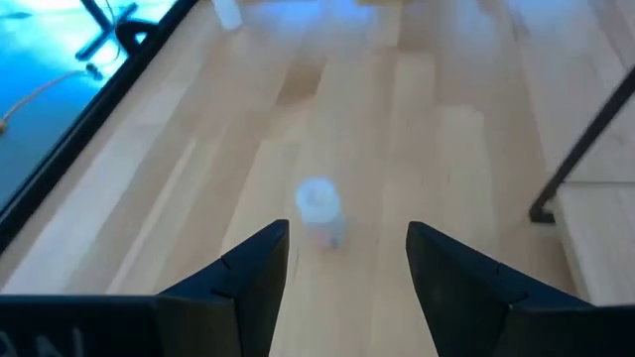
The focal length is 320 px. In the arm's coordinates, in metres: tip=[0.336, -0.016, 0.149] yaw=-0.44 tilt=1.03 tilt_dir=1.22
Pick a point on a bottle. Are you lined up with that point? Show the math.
Bottle: pixel (319, 209)
Going straight down, the gripper lands at: (365, 341)
Offset right in the picture ≈ -0.026 m
Offset up in the picture ≈ 0.084 m
Picture right, in the arm's axes = (cos(yaw), sin(yaw)) = (cos(-0.44), sin(-0.44)) = (0.905, -0.426)
Picture up, in the arm's axes = (-sin(yaw), cos(yaw)) = (0.426, 0.905)
Move = offset right * picture right + offset up * picture up = -0.026 * (0.905, -0.426) + 0.084 * (0.426, 0.905) = (0.012, 0.087) m
Goal = tip + move = (0.336, -0.016) + (0.012, 0.087) = (0.348, 0.071) m
Distance to move = sqrt(0.012^2 + 0.087^2) = 0.088 m
Lined up (within 0.02 m)? 0.088 >= 0.02, so no
